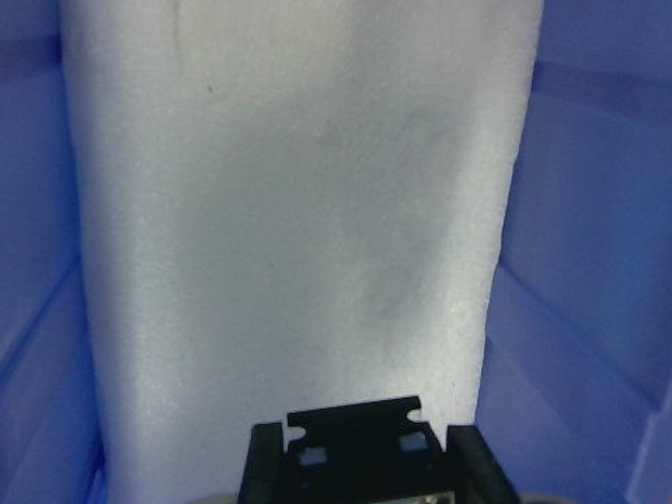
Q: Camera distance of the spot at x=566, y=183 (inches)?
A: 8.7 in, roughly.
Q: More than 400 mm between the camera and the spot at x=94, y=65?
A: No.
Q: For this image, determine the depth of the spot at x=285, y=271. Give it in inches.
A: Somewhere near 10.1 in.
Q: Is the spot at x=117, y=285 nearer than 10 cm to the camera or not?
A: No.
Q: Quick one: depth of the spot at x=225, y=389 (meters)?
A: Roughly 0.273 m from the viewpoint.
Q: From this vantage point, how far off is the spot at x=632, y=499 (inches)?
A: Maybe 7.6 in.
